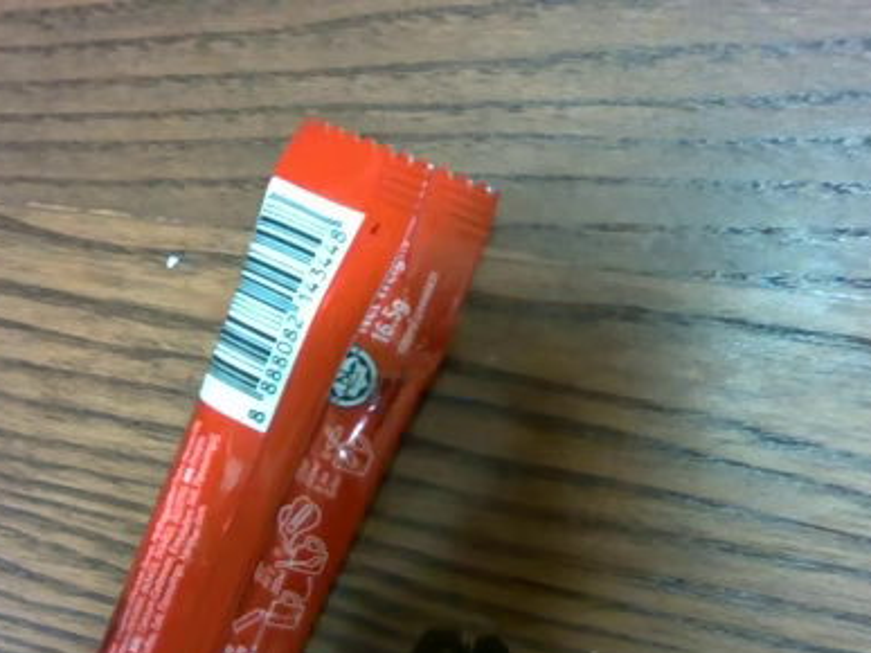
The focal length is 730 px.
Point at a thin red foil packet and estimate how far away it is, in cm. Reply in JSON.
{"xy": [374, 224], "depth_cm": 9.6}
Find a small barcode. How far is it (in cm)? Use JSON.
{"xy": [304, 228], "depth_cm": 9.9}
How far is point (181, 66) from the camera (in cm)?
11.2
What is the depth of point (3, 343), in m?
0.118
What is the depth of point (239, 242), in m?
0.111
